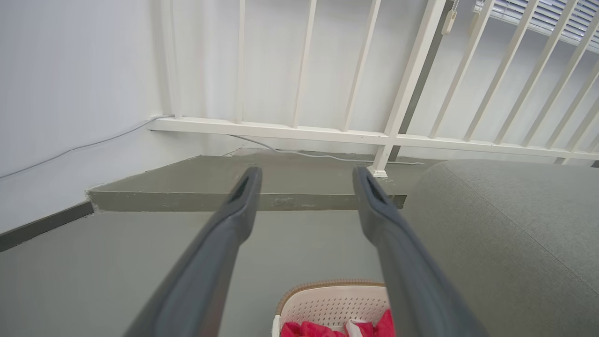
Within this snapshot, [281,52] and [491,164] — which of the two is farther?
[281,52]

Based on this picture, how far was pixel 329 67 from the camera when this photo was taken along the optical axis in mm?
953

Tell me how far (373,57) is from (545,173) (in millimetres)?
685

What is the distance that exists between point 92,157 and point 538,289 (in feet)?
3.289

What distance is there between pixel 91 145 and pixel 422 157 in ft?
4.391

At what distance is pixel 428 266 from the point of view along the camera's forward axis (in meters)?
0.061

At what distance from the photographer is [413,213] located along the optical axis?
2.067 ft

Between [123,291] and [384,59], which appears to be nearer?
[123,291]

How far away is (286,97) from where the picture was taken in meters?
0.986

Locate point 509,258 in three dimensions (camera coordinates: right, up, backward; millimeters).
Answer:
(377, -173, -387)

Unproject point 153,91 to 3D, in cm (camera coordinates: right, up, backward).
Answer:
(-42.8, 20.8, -66.3)

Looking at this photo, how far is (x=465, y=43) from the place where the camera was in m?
0.905

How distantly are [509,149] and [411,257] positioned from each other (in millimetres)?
1338

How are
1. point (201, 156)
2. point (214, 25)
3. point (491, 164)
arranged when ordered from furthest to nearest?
1. point (201, 156)
2. point (214, 25)
3. point (491, 164)

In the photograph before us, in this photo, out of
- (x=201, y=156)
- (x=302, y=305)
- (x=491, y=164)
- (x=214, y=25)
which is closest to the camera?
(x=302, y=305)

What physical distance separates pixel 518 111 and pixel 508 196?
2.473 ft

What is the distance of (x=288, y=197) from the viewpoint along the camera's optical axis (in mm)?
766

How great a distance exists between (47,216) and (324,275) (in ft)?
2.438

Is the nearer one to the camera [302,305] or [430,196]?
[302,305]

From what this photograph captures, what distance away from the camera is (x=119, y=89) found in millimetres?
585

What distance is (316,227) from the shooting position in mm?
748

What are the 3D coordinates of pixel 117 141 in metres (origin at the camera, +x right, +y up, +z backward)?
(-0.515, 0.058, -0.633)

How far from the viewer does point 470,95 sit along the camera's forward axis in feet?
3.163
